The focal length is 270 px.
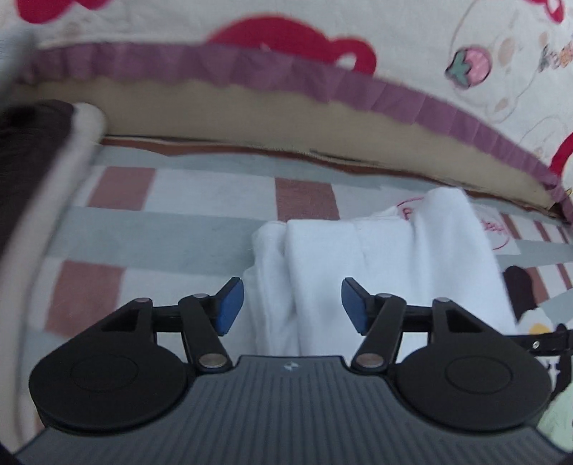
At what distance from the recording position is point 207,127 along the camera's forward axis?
0.317 meters

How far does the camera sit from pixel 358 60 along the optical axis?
0.253m

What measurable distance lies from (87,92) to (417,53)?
41.5 centimetres

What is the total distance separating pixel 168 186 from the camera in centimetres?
25.3

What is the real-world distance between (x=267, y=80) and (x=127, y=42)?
0.175 m

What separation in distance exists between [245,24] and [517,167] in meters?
0.541

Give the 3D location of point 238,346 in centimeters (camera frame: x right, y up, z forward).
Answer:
(-3.8, -8.5, 17.6)

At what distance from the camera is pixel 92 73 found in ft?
0.715

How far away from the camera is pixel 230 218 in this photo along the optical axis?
250 millimetres

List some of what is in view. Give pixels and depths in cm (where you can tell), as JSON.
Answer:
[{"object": "checked rug", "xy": [201, 229], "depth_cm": 23.3}, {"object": "folded white cotton garment", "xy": [376, 265]}]

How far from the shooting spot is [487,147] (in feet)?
1.160

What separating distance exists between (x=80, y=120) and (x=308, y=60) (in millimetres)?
275

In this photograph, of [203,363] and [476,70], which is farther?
[476,70]

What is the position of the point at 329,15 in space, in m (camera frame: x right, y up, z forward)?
(0.039, 0.218, 0.210)

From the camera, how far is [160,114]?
0.291 metres

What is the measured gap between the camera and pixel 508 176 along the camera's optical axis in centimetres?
40.9

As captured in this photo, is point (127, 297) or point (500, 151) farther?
point (500, 151)

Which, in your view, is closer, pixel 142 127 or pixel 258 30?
pixel 258 30
